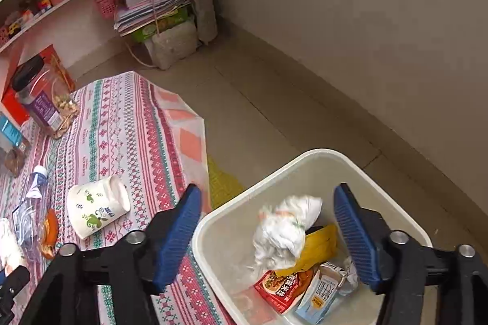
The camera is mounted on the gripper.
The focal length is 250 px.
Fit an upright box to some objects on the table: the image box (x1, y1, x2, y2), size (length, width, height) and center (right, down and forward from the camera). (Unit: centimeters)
1. white paper cup: [67, 175, 131, 239], [9.2, 6.6, 5.0], [-19.9, 7.4, 30.0] cm

